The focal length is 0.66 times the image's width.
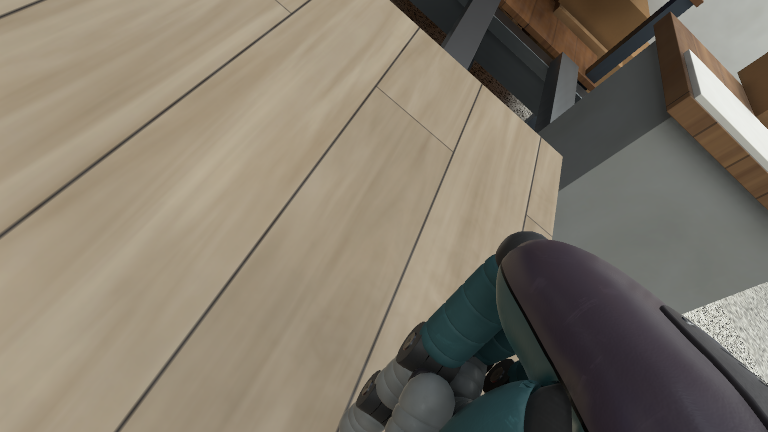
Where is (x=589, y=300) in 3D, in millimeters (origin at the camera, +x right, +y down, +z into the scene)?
(41, 17, 103)

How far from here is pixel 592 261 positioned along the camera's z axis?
119 millimetres

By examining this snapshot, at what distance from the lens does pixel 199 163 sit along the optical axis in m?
0.47

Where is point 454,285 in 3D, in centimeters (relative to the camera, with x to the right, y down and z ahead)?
(7.9, 7.8, 57.8)

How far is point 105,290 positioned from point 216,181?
139 mm

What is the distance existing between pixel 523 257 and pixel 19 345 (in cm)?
33.5

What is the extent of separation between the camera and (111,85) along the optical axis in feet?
1.49

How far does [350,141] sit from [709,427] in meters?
0.55

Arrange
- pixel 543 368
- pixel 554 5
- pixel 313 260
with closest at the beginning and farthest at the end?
1. pixel 543 368
2. pixel 313 260
3. pixel 554 5

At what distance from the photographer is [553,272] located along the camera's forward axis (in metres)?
0.12

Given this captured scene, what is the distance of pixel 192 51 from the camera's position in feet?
1.74

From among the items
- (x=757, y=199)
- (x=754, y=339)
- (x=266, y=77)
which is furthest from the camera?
(x=754, y=339)

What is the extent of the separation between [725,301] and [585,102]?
2.14 m

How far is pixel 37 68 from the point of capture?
42.2 cm

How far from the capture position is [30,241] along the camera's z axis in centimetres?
35.5

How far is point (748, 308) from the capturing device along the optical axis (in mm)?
3062

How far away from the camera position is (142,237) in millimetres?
401

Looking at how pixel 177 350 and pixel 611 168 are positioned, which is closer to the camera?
pixel 177 350

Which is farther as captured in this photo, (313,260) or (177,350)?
(313,260)

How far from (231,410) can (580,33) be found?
261.2 centimetres

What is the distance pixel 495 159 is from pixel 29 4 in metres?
0.58

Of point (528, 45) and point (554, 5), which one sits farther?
point (554, 5)

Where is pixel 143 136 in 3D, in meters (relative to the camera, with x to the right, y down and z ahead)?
(-0.209, -0.069, 0.447)
